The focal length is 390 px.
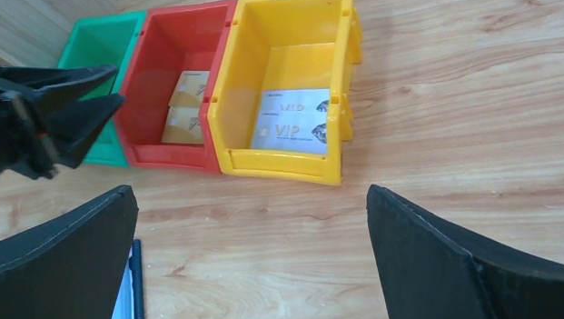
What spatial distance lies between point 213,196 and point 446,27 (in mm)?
295

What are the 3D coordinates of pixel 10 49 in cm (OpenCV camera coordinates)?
(-31.2, -12.6, 41.8)

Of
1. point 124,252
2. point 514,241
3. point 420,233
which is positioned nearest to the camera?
point 420,233

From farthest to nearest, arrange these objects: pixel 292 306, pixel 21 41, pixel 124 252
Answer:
pixel 21 41 → pixel 292 306 → pixel 124 252

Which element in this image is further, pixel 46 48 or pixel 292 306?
pixel 46 48

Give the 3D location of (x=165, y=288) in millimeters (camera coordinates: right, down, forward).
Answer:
(-120, 133, 395)

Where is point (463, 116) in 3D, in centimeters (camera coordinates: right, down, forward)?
(16.3, -3.9, 36.4)

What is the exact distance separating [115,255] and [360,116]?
31.0 centimetres

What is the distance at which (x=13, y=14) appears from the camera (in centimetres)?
42.3

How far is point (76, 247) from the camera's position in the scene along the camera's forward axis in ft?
0.32

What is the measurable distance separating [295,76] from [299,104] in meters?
0.04

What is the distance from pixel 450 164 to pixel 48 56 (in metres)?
0.48

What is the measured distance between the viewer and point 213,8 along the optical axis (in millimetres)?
414

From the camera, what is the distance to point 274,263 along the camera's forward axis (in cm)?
36.9

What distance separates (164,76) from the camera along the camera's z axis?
0.47m

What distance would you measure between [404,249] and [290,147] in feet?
0.95

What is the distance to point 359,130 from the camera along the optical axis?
391mm

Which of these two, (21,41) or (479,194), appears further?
(21,41)

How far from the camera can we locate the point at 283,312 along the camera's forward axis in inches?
13.80

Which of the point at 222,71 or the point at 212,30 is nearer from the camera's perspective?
the point at 222,71

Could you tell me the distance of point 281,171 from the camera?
36.5cm

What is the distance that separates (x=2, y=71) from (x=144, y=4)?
0.34 meters

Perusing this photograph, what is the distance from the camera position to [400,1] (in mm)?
430
